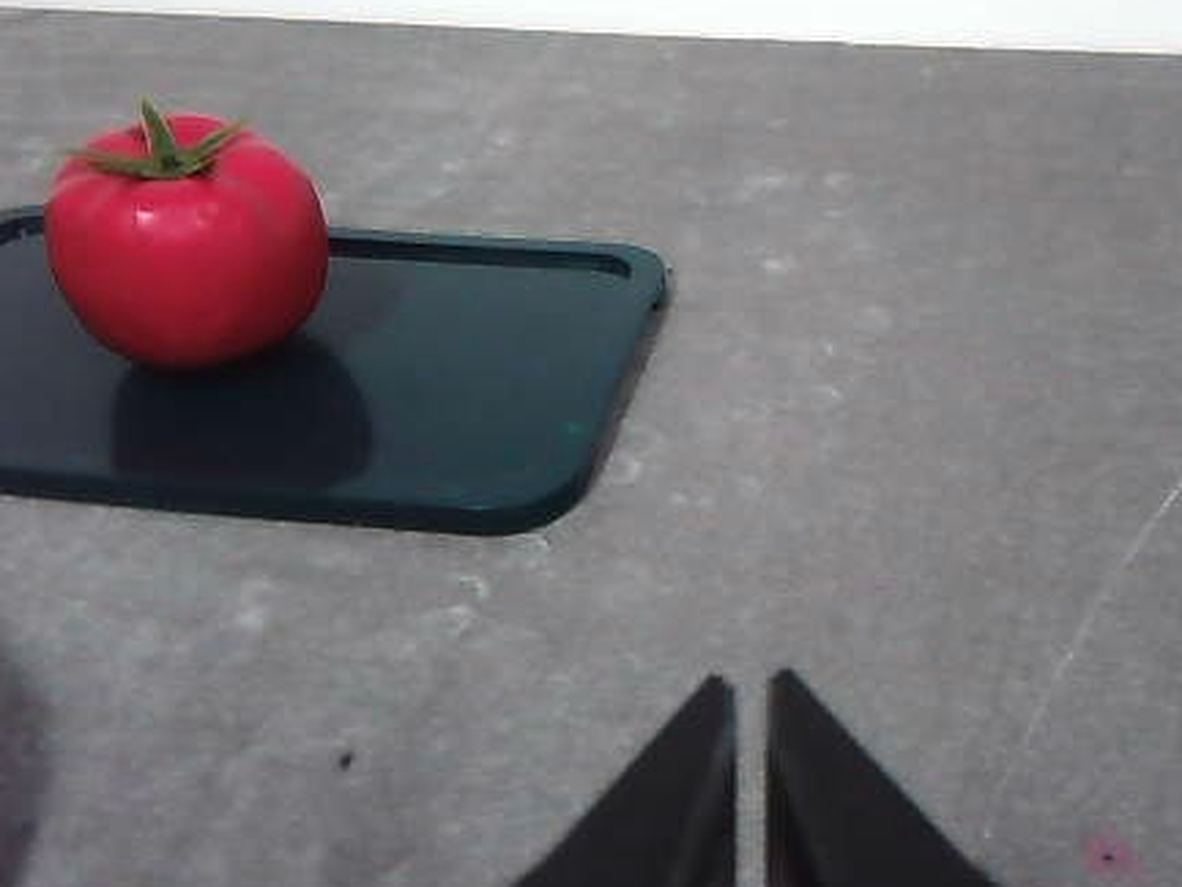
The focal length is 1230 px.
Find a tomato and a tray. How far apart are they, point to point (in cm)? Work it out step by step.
Tomato: pixel (184, 228), depth ≈ 35.4 cm
Tray: pixel (444, 395), depth ≈ 37.9 cm
Difference across the image ≈ 8.3 cm
Depth difference = 37.9 - 35.4 = 2.5 cm
Distance = √(difference across the image² + depth difference²) = √(8.3² + 2.5²) = 8.7 cm
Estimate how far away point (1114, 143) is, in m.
0.566
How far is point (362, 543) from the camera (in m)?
0.326
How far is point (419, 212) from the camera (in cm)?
50.1
